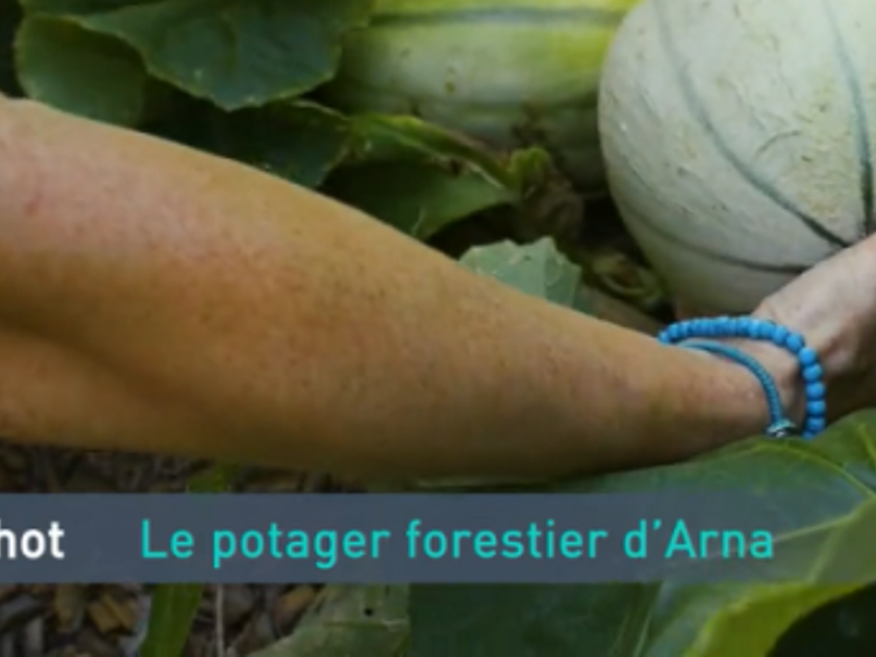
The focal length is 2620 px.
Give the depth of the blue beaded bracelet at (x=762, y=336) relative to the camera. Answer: 37.0 inches.
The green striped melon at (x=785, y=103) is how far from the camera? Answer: 39.4 inches.
